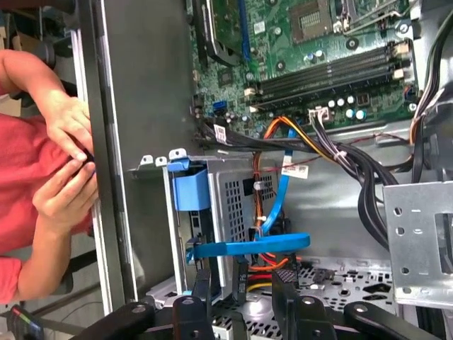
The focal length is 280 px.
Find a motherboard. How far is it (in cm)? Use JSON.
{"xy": [272, 58], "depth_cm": 31.9}
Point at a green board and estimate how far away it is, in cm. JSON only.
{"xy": [276, 44], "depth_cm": 31.6}
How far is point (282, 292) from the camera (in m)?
0.125
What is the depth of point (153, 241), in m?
0.274
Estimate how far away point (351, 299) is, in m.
0.235
